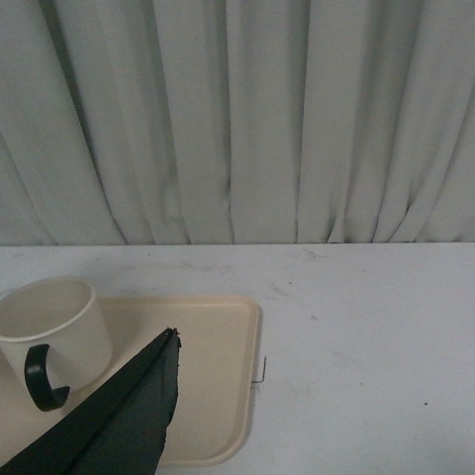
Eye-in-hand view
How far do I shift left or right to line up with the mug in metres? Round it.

0.22 metres left.

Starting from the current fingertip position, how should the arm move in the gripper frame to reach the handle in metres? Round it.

0.22 metres left, 0.21 metres down and 0.14 metres forward.

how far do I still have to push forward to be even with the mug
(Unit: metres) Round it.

~0.18 metres.

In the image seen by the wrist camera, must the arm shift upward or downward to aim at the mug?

Down.

